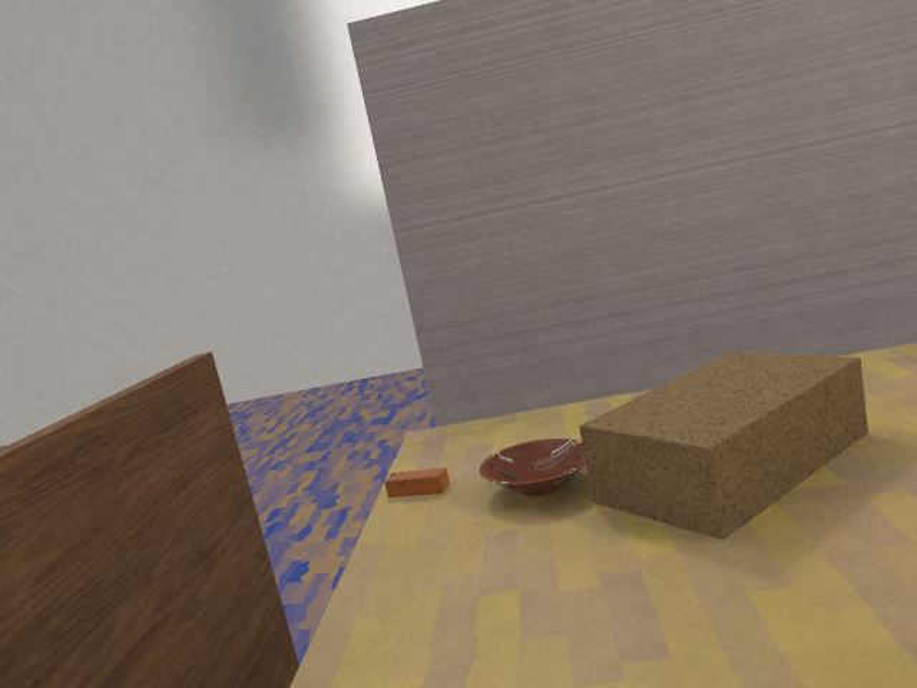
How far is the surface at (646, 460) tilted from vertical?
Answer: 0°.
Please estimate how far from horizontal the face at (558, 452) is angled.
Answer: 39°.
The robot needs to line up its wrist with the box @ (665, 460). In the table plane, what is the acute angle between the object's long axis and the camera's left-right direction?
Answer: 37°.
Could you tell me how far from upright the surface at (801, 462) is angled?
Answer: 0°.
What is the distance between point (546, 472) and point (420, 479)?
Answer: 11.1 cm.
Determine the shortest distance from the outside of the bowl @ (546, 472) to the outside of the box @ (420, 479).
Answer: 4.2 cm.
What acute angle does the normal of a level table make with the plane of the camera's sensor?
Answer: 10°.
